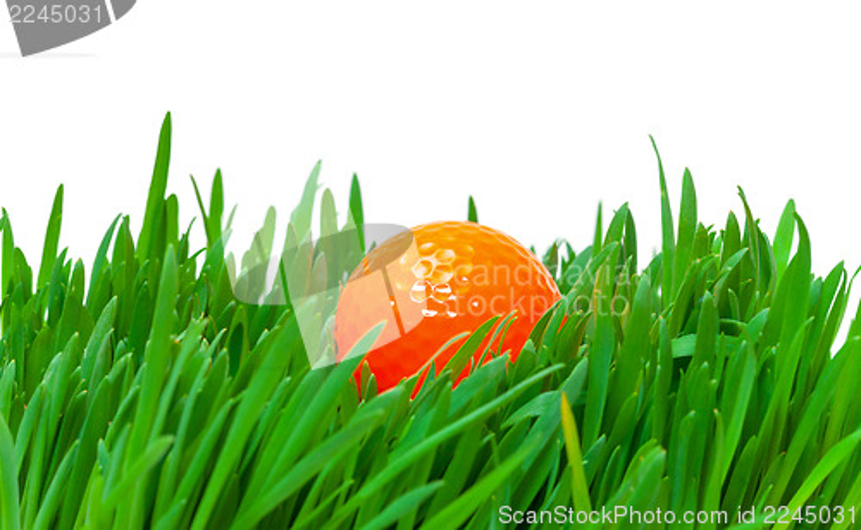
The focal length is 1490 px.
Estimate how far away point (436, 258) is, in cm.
28.5
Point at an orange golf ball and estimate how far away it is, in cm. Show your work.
Position in the image: (439, 296)
Edge pixels: (334, 327), (543, 264)
Apparent size = √((543 - 334)² + (327 - 264)²) = 218 px
True size ≈ 4.1 cm
Distance from the camera = focal length · true size / apparent size = 1490 · 4.1 / 218 = 28.0 cm
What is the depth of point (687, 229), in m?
0.295
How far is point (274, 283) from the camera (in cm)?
30.0
